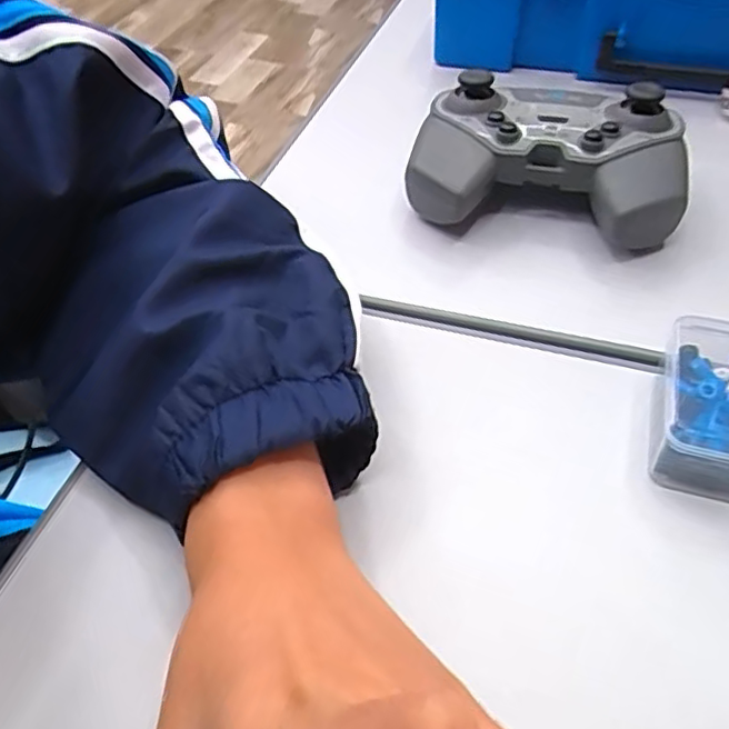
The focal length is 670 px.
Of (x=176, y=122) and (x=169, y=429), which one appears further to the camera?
(x=176, y=122)

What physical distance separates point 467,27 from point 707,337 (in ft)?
1.068

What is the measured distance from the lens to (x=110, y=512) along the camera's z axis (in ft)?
0.851

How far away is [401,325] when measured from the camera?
1.074 ft

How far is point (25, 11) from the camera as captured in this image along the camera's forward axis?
0.869 ft

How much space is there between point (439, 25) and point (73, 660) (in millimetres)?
476

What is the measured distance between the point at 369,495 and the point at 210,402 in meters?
0.073

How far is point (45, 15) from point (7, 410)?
444 millimetres

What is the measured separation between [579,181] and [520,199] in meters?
0.033

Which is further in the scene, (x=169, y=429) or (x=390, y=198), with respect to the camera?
(x=390, y=198)

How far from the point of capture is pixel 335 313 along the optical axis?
26.4 cm

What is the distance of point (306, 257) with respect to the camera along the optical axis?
27.9 cm

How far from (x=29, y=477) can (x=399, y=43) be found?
1.615ft

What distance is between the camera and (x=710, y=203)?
0.388 metres

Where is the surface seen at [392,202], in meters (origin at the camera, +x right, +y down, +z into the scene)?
(0.032, -0.182, 0.755)

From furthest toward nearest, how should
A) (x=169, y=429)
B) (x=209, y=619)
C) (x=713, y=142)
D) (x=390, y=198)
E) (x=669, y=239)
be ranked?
(x=390, y=198) → (x=713, y=142) → (x=669, y=239) → (x=169, y=429) → (x=209, y=619)

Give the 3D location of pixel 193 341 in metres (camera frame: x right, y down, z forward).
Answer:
(-0.062, -0.008, 0.242)

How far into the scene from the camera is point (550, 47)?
0.474 metres

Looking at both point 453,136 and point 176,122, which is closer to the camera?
point 176,122

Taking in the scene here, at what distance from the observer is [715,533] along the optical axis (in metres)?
0.246

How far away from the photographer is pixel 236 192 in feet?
0.967

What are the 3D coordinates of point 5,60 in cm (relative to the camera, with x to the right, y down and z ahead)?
(-14.3, -12.1, 26.6)

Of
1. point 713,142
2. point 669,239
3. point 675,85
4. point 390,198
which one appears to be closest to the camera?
point 669,239
